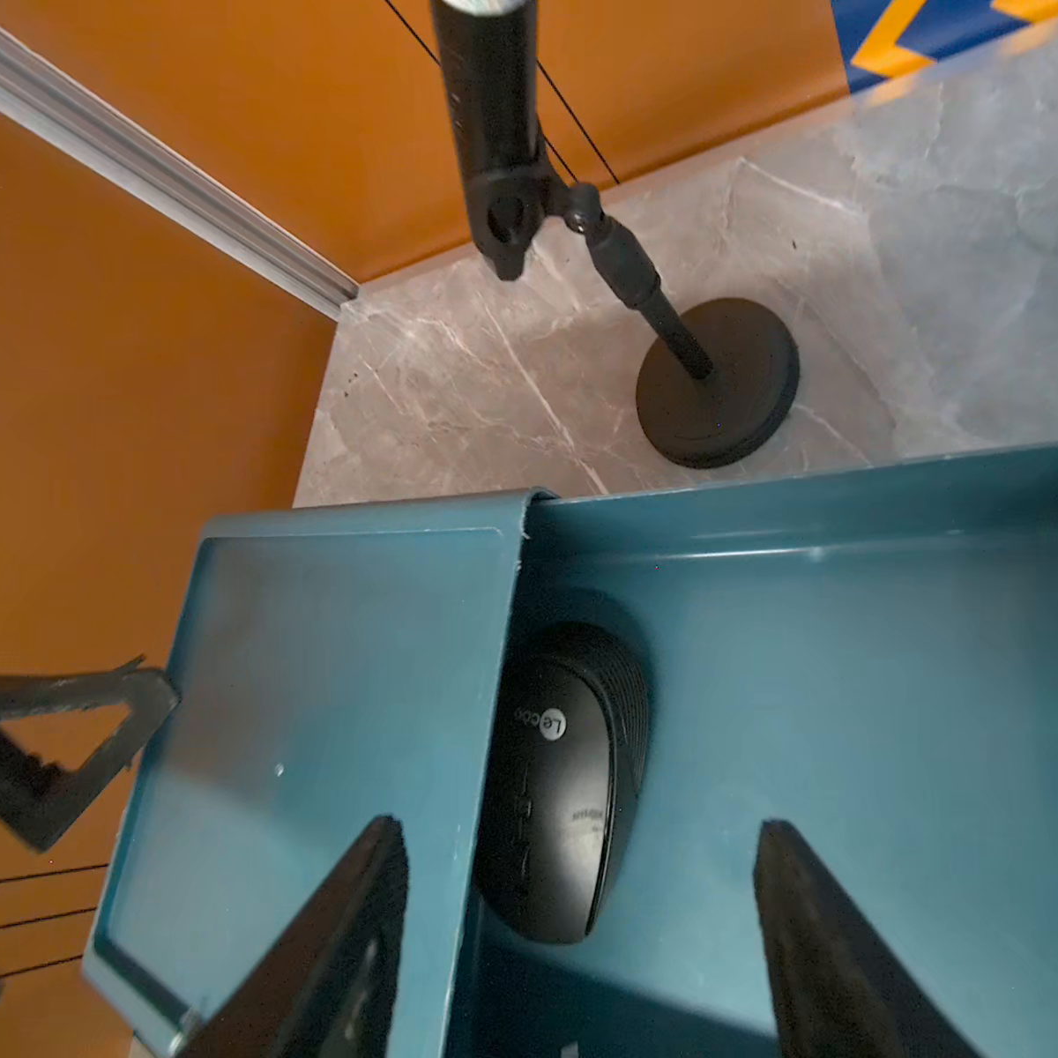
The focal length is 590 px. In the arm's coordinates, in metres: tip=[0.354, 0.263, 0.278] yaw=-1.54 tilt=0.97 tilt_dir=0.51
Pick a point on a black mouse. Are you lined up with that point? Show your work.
Black mouse: pixel (569, 743)
Where the gripper would land if lowered vertically: (799, 808)
Offset right in the picture ~ -0.063 m
Offset up in the picture ~ 0.017 m
Picture right, in the arm's axes = (cos(yaw), sin(yaw)) = (cos(-1.54), sin(-1.54)) = (0.031, -1.000)
Picture up, in the arm's axes = (-sin(yaw), cos(yaw)) = (1.000, 0.031)
Move = offset right * picture right + offset up * picture up = -0.063 * (0.031, -1.000) + 0.017 * (1.000, 0.031) = (0.015, 0.064) m
New position = tip + move = (0.354, 0.263) + (0.015, 0.064) = (0.369, 0.327) m
Distance to move = sqrt(0.015**2 + 0.064**2) = 0.066 m
Lined up (within 0.02 m)? 0.066 >= 0.02, so no
